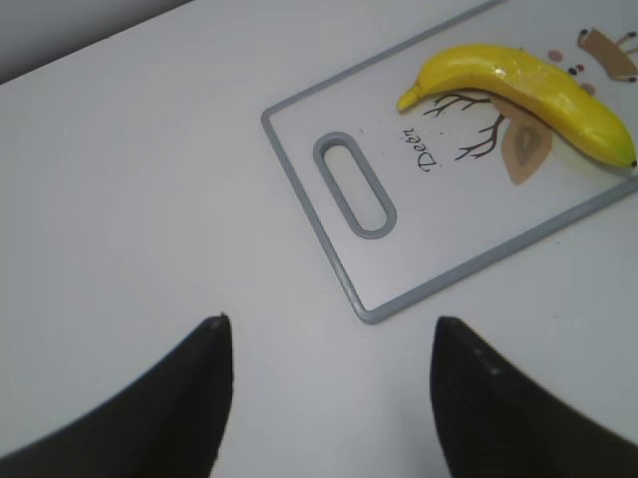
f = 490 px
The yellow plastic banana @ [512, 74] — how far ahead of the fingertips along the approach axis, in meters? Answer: 0.311 m.
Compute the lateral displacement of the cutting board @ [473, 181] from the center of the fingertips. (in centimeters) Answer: 11.8 cm to the right.
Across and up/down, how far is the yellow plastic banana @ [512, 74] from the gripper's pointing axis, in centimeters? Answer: 14.9 cm to the right and 4.7 cm up.
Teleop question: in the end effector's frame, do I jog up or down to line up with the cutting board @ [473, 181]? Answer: Down.
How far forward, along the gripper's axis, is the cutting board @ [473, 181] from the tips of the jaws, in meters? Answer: 0.282 m.
